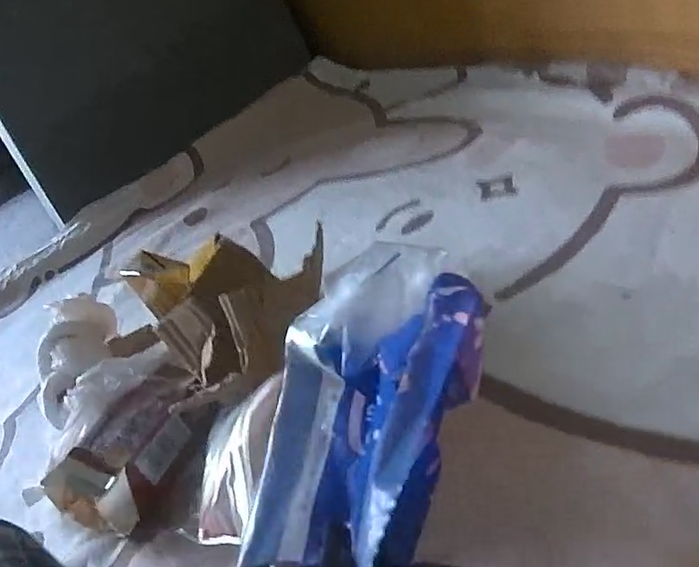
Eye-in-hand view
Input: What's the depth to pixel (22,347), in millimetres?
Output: 508 millimetres
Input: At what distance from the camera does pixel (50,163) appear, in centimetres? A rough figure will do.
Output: 63 centimetres
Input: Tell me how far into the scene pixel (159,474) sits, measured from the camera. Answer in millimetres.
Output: 283 millimetres
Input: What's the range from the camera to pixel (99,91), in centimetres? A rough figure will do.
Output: 64 centimetres
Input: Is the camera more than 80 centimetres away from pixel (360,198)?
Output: No
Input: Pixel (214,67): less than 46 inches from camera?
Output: Yes
